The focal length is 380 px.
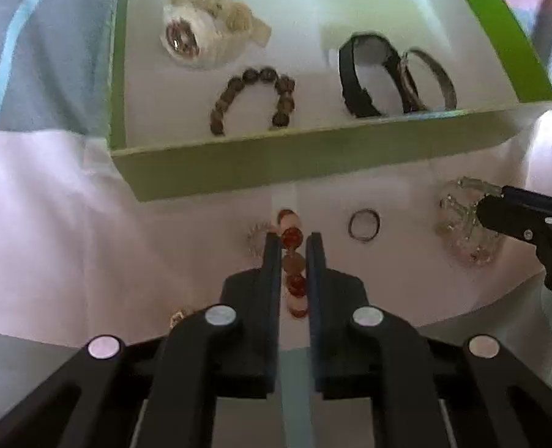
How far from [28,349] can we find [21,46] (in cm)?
21.7

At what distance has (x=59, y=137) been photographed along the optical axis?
21.0 cm

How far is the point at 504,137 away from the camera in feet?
0.796

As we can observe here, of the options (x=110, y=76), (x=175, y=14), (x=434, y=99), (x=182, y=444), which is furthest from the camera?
(x=434, y=99)

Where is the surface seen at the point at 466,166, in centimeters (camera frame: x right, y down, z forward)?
(14.1, -3.8, 25.3)

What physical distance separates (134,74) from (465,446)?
0.845 feet

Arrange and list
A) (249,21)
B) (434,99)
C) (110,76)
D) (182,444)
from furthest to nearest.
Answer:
1. (434,99)
2. (249,21)
3. (110,76)
4. (182,444)

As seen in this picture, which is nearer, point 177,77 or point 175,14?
point 175,14

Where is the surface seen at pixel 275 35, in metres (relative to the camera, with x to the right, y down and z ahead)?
(-0.001, -0.137, 0.252)

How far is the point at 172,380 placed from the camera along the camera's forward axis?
0.210 ft

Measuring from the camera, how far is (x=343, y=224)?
228 mm

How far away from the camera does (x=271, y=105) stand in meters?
0.238

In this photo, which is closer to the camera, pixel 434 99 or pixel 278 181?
pixel 278 181

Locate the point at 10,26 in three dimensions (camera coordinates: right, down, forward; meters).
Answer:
(-0.221, -0.146, 0.219)

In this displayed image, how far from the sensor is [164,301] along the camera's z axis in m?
0.202

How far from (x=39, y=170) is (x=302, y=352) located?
0.193m

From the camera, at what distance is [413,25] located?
0.910 ft

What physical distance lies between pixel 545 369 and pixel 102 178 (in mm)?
341

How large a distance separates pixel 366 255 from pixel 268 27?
0.553 feet

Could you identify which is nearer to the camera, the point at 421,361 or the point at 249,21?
the point at 421,361

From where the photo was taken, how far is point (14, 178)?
0.199 meters

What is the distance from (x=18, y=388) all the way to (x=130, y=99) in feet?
0.656

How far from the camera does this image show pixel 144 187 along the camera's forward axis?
189 mm
